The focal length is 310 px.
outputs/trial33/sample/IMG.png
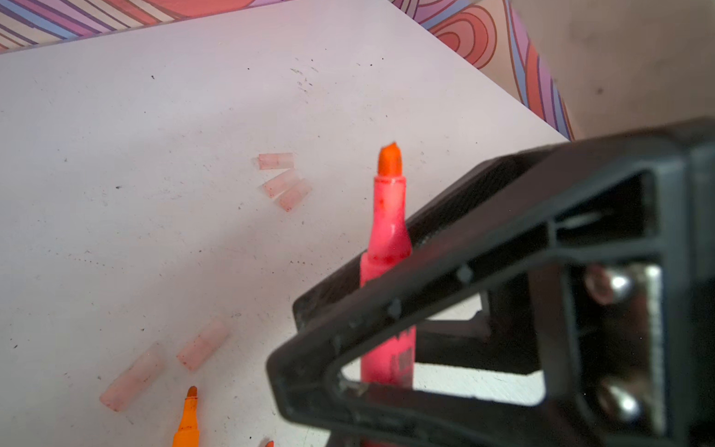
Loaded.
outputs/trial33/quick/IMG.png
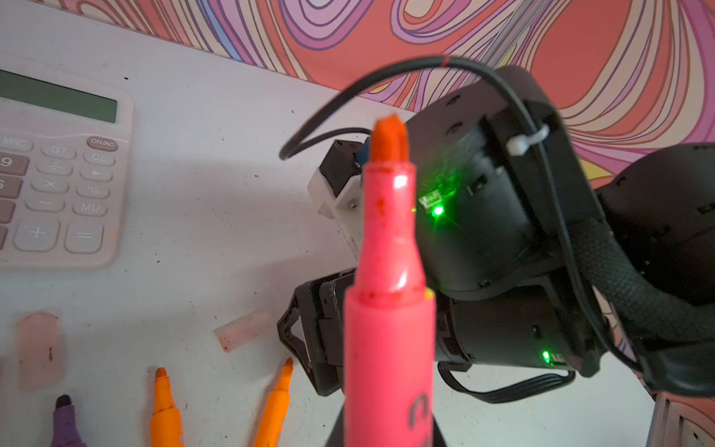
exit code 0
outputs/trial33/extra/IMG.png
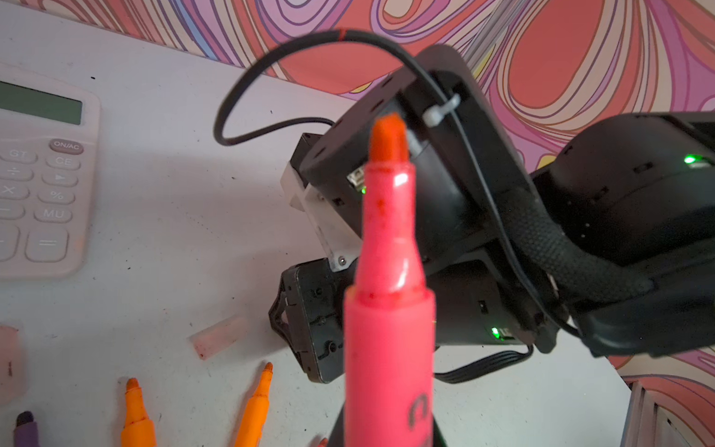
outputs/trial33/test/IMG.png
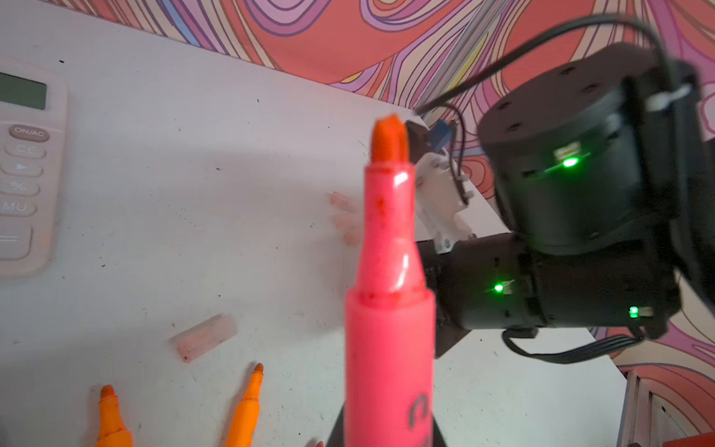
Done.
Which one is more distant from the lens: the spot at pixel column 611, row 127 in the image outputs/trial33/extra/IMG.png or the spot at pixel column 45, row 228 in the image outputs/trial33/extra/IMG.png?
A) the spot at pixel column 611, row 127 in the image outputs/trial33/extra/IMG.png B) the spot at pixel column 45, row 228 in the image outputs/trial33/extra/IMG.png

B

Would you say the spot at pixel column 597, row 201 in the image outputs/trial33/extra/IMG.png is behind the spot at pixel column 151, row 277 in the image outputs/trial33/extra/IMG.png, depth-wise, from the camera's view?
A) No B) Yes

A

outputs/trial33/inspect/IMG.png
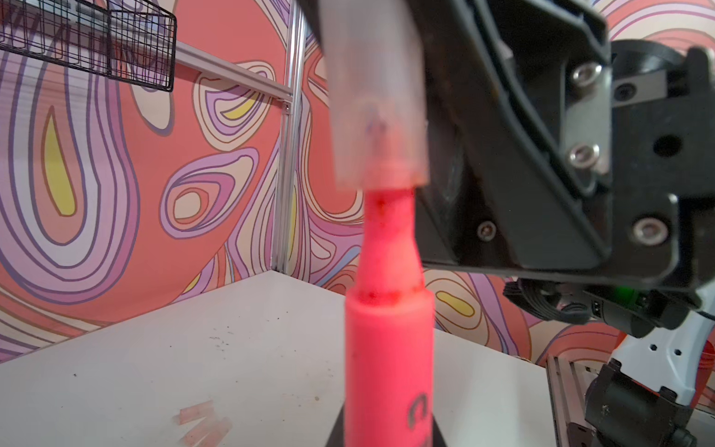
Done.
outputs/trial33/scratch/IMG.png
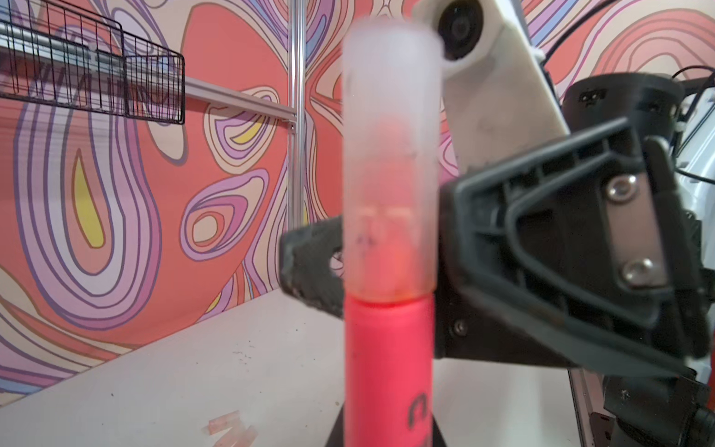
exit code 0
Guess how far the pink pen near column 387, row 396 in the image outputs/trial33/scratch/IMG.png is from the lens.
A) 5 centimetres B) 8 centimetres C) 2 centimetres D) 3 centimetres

A

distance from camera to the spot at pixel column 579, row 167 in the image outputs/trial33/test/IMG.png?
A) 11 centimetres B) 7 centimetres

A

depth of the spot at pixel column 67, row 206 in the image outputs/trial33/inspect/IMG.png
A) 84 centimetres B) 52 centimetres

B

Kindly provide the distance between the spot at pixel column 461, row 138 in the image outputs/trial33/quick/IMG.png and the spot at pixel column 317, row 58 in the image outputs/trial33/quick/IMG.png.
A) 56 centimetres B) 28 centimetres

A

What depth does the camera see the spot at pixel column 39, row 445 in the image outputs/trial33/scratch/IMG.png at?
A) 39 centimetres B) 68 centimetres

A

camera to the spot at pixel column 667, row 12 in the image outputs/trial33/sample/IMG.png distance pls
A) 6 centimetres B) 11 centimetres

A

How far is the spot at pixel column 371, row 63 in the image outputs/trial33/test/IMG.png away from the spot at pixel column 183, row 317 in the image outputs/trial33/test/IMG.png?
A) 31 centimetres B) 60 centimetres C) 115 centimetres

B

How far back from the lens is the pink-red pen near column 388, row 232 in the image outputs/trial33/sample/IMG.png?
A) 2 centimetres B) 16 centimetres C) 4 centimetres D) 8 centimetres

D

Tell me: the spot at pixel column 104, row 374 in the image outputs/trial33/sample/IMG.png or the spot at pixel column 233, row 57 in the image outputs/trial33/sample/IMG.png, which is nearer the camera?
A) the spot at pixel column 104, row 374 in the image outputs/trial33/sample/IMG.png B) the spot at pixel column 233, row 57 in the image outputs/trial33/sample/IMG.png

A

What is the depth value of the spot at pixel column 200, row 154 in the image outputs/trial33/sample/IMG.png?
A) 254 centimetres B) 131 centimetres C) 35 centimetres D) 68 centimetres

C

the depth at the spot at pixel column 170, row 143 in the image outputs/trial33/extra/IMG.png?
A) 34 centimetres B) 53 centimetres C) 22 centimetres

A

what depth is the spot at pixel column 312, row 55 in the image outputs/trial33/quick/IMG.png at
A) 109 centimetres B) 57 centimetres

B

